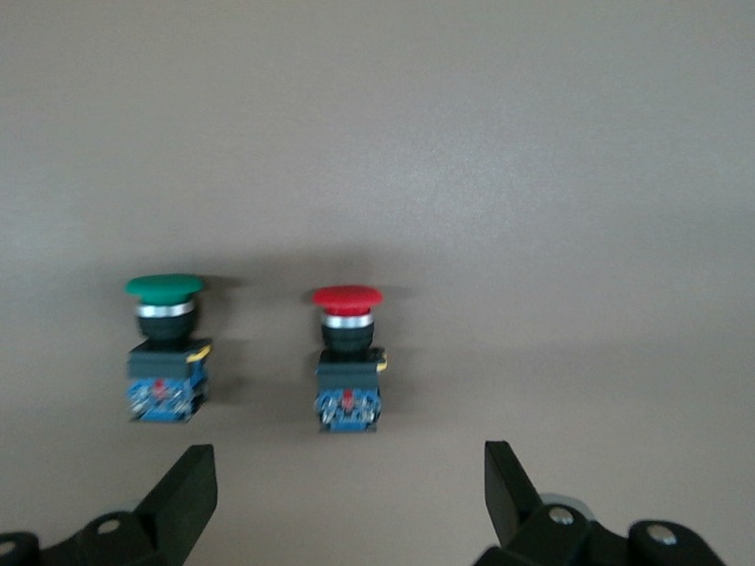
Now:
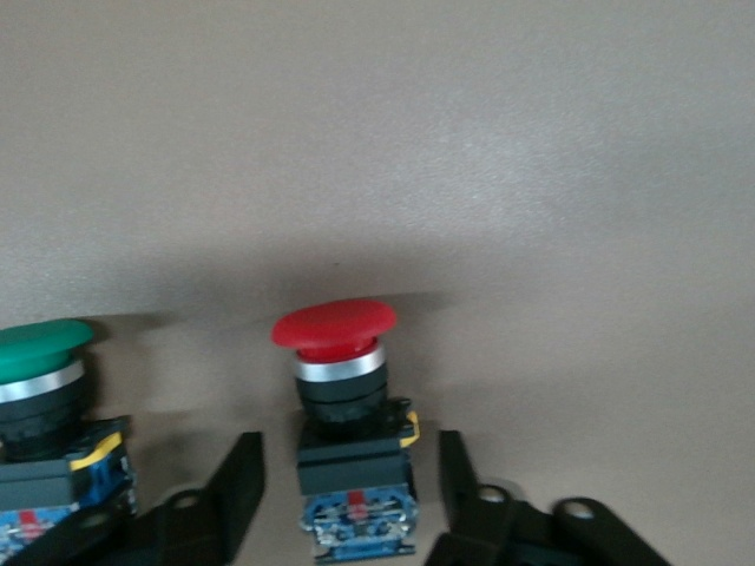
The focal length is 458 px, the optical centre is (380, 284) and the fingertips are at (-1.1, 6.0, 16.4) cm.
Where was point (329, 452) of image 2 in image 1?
[335, 367]
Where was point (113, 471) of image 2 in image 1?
[200, 370]
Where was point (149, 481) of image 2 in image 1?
[218, 380]
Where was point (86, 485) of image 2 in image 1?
[191, 372]
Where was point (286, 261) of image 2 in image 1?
[321, 257]
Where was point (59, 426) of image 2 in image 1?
[179, 336]
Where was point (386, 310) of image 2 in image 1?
[377, 294]
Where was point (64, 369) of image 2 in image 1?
[184, 304]
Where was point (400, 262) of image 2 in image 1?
[388, 267]
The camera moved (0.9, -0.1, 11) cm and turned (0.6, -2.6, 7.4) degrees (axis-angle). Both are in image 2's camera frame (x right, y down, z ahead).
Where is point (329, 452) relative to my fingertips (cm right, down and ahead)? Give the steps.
Same point in image 1: (335, 367)
Lens distortion: small
With the camera's turn undone = (335, 367) rotated by (-0.6, 2.6, -7.4) degrees = (367, 375)
Shift in y = 375 - 452 = -77 px
Pixels from centre = 375 - 284 = 91 px
Depth = (focal length * move down - pixels from centre * move ahead) / shift = (458 * (-0.1) - 91 * 11) / (-77) = (-45.8 - 1001) / (-77) = -1046.8 / (-77) = 13.6 cm
Right of the camera = (x - centre x) * depth / focal length = (329 - 380) * 13.6 / 458 = -1.5 cm
Down from the camera = (y - centre y) * depth / focal length = (452 - 284) * 13.6 / 458 = 5.0 cm
From the fingertips = (right, down, depth) - fingertips = (-1.5, 5.0, 13.6) - (-1.1, 6.0, 16.4) = (-0.4, -1.0, -2.8) cm
Would the fingertips close on that exact spot? maybe
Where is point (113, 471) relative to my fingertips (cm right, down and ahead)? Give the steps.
Same point in image 1: (200, 370)
Lens distortion: small
With the camera's turn undone = (200, 370) rotated by (-0.6, 2.6, -7.4) degrees = (236, 394)
Shift in x = 236 - 113 = 123 px
Pixels from centre = 236 - 380 = -144 px
Depth = (focal length * move right - pixels from centre * move ahead) / shift = (458 * 0.9 - (-144) * 11) / 123 = (412.2 - (-1584)) / 123 = 1996.2 / 123 = 16.2 cm
Right of the camera = (x - centre x) * depth / focal length = (113 - 380) * 16.2 / 458 = -9.4 cm
Down from the camera = (y - centre y) * depth / focal length = (471 - 284) * 16.2 / 458 = 6.6 cm
From the fingertips = (right, down, depth) - fingertips = (-9.4, 6.6, 16.2) - (-1.1, 6.0, 16.4) = (-8.3, 0.6, -0.2) cm
Would the fingertips close on that exact spot? no
